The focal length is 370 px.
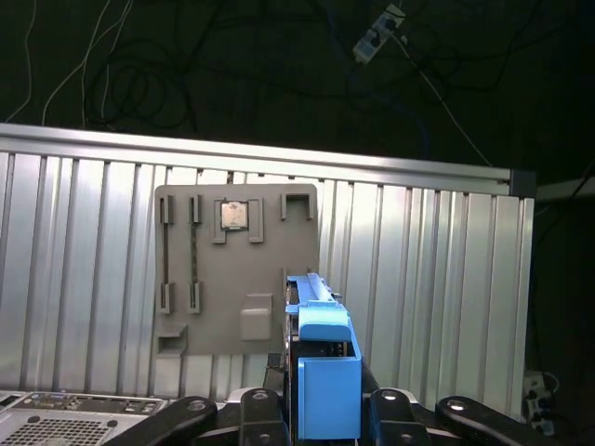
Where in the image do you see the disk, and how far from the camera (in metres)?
[324, 357], 0.120 metres

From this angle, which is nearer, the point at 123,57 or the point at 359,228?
the point at 359,228

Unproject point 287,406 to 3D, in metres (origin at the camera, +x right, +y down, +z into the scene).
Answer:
(-0.003, 0.058, 0.118)

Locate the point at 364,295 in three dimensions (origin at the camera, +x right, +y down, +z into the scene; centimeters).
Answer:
(8.9, 8.9, 48.9)

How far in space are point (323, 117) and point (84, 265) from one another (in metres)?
1.047

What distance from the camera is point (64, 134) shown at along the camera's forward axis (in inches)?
18.50

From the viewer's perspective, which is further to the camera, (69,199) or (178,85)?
(178,85)

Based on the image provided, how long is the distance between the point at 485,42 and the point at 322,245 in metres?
1.322

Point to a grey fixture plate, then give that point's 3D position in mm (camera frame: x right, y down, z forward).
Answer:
(237, 269), at (-77, 54, 471)

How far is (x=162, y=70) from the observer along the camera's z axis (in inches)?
51.51

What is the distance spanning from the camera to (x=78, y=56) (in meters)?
1.297

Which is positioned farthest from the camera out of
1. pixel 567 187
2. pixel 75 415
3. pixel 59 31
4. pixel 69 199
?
pixel 59 31

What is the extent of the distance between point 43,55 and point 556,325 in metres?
2.088

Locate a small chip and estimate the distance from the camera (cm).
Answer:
(233, 214), 46.5 cm

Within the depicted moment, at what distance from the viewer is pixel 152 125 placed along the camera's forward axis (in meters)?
1.305

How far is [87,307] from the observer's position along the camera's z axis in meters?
0.467

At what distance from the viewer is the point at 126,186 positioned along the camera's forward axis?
1.554 feet

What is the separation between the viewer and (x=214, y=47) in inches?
51.77

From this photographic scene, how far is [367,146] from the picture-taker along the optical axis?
1.348 m

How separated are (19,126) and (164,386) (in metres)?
0.381
